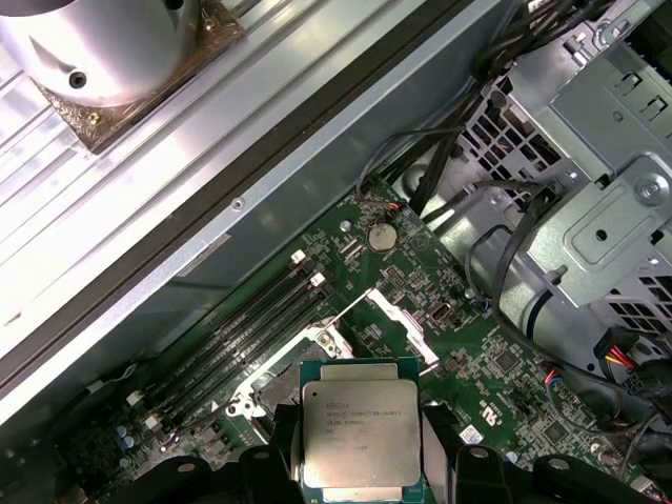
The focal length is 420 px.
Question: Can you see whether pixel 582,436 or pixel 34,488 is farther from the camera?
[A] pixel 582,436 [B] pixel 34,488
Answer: A

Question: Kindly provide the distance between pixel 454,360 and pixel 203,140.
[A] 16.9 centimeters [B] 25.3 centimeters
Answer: B

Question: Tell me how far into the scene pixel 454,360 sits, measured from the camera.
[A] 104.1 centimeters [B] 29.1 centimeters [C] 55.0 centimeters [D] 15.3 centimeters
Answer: B

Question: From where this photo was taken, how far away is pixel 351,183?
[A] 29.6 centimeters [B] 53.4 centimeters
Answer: A

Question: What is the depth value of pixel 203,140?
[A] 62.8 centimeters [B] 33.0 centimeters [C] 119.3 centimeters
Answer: B

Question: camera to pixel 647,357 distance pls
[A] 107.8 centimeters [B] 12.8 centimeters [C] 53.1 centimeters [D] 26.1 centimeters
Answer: D

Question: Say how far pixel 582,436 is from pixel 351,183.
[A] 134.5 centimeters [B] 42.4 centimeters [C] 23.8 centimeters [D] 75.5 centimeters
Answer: C

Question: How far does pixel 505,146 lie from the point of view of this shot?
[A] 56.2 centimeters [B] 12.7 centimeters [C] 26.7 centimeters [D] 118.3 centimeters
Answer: C

